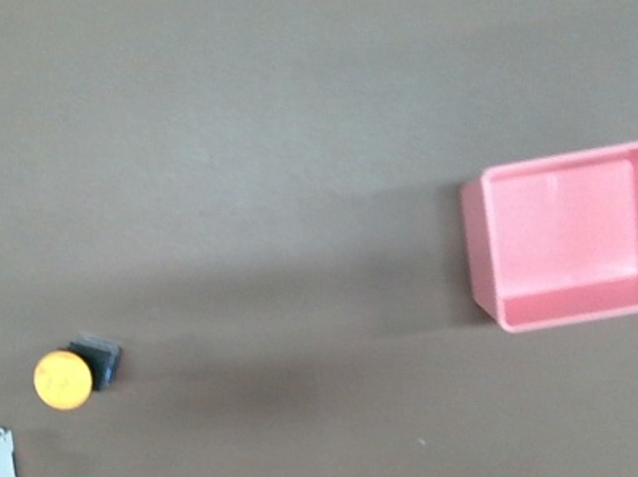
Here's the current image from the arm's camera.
In the frame, the yellow button relative to the pink tray located at (x=597, y=234) is on the left.
In this shot, the vertical image direction of the yellow button with respect to the pink tray located at (x=597, y=234) is down.
